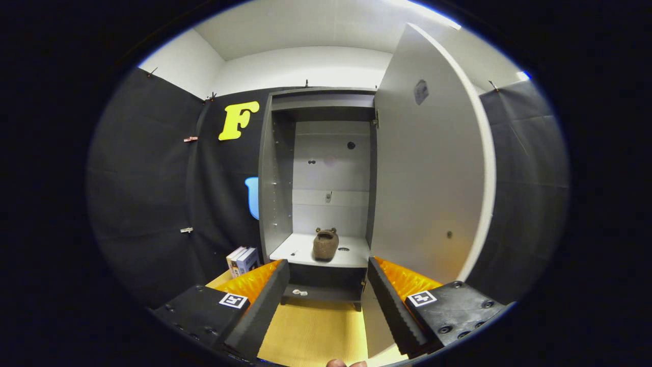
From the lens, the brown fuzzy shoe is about 19.7 inches away.
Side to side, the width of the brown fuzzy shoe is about 3.3 inches.
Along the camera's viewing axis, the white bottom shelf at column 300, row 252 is 21.6 inches out.
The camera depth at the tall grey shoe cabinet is 22.8 inches.
